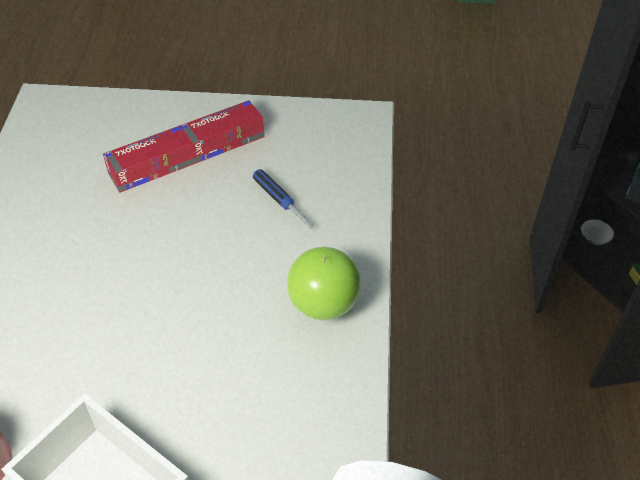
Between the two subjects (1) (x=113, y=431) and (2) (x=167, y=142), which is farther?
(2) (x=167, y=142)

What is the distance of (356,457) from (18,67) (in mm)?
2244

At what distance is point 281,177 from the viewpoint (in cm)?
109.1

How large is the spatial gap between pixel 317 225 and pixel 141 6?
212.6 centimetres

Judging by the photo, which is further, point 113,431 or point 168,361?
point 168,361

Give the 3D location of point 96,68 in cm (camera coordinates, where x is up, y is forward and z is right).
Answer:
(55.2, 268.7, -72.0)

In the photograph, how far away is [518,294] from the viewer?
2.116 meters

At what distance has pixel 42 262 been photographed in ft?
3.270

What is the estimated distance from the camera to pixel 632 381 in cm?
194.7

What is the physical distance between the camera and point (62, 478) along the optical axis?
0.819m

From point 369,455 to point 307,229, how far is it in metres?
0.307

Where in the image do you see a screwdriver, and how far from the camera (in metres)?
(278, 194), 1.048 metres

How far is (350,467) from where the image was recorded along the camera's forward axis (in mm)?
398

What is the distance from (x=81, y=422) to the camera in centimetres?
82.2

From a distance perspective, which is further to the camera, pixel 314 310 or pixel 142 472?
pixel 314 310

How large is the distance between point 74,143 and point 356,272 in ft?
1.509

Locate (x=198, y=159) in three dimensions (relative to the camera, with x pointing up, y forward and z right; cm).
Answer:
(10.6, 110.2, -16.1)

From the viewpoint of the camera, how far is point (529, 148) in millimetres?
2461
